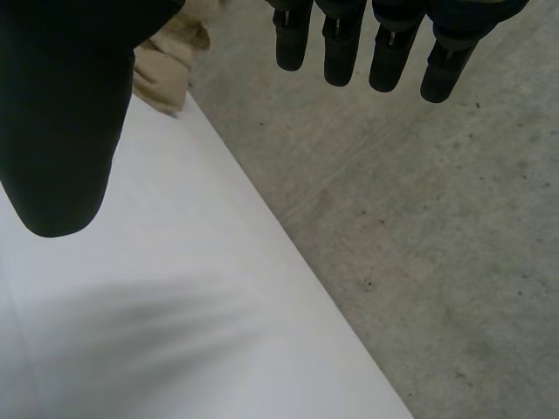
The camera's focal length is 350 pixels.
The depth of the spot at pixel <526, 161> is 561 millimeters.
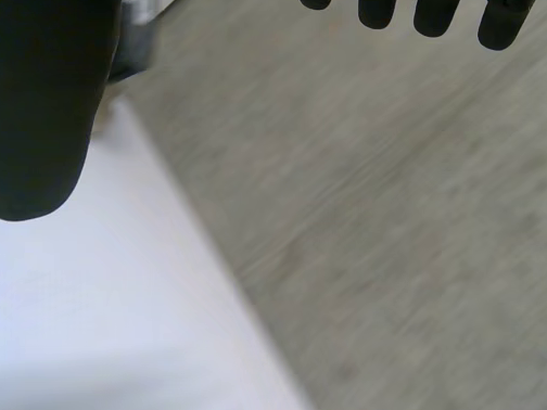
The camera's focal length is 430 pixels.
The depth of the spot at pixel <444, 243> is 585 millimeters.
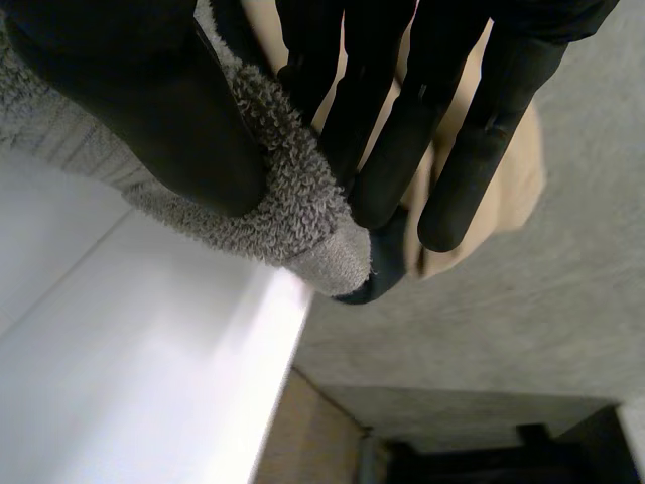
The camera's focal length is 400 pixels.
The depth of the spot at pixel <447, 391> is 1122 millimeters.
